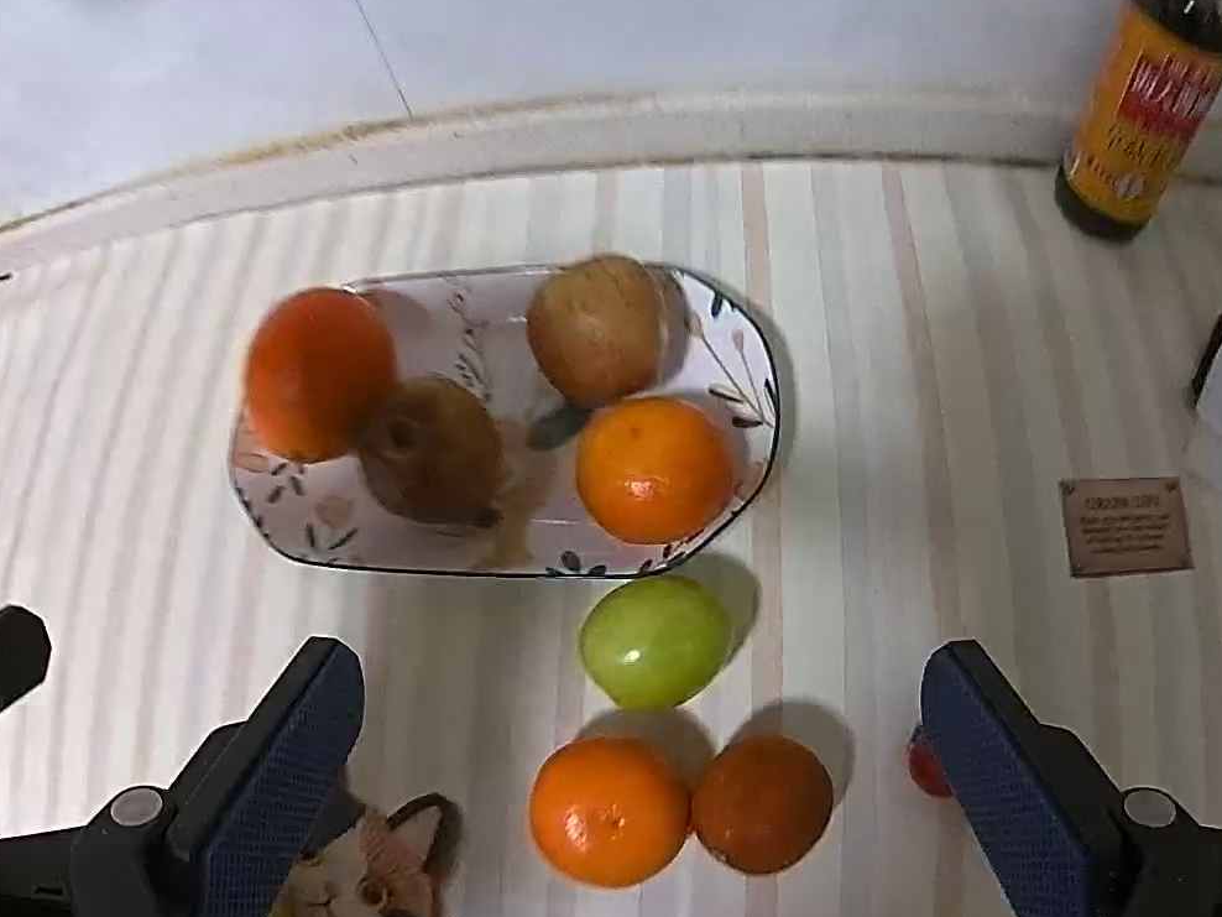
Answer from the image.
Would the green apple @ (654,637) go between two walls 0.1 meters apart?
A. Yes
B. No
A. Yes

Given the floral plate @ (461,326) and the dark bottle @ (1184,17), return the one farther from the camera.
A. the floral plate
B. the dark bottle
A. the floral plate

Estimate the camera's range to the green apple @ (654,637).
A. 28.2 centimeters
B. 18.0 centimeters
A. 28.2 centimeters

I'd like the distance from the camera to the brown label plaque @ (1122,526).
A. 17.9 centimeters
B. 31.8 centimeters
B. 31.8 centimeters

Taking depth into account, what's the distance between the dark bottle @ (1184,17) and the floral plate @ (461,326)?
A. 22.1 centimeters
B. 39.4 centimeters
B. 39.4 centimeters

